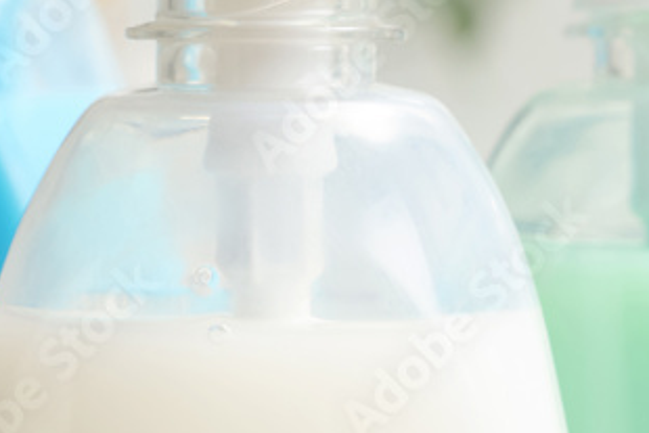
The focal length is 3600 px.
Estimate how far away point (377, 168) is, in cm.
42.1
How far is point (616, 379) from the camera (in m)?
0.462
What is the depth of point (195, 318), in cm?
41.7
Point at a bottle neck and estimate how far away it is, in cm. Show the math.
Pixel: (269, 42)
Edge pixels: (128, 34), (392, 40)
Span in the image = √((392 - 128)² + (40 - 34)²) = 264 px
Real span ≈ 3.1 cm
Distance = focal length · real span / span in the image = 3600 · 3.1 / 264 = 42.3 cm
